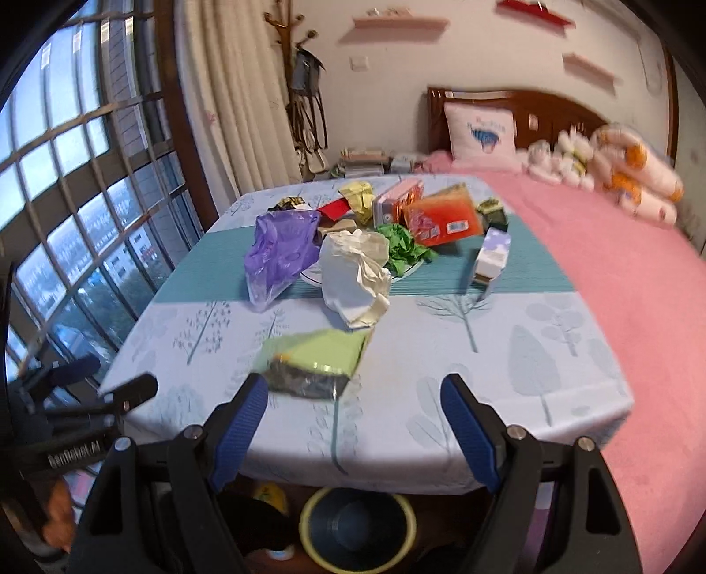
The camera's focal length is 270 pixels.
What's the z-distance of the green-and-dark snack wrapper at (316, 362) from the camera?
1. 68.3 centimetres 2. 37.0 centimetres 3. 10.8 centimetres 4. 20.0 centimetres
4
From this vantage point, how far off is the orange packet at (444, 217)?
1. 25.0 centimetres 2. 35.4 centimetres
2
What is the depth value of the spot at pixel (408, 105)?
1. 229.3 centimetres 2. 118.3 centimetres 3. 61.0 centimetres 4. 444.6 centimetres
2
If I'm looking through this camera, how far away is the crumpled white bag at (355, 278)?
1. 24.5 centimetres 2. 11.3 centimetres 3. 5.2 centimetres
1
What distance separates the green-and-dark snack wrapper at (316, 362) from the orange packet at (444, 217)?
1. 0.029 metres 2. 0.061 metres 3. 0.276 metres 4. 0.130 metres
3
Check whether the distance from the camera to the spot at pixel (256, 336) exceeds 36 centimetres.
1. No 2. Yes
1
